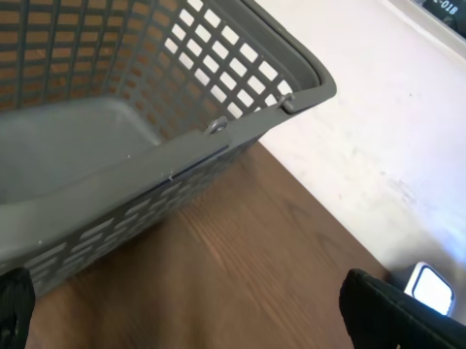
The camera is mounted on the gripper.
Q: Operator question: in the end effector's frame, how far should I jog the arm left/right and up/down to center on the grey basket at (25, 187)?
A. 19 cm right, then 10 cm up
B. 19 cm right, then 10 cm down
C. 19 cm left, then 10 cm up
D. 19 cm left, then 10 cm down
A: D.
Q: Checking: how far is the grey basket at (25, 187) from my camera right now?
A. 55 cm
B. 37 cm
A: B.
